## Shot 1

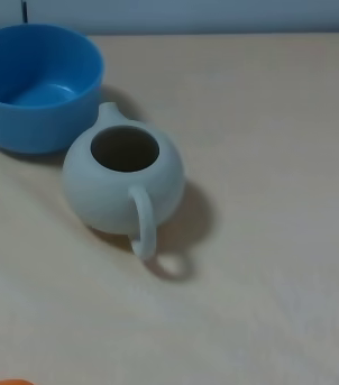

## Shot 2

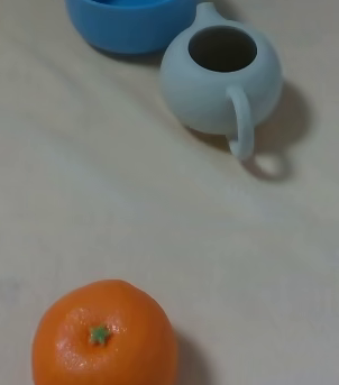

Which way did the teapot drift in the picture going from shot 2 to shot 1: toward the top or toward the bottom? toward the bottom
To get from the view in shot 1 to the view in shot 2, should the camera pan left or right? left
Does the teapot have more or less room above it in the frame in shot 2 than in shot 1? less
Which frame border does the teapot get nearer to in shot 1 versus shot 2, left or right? left
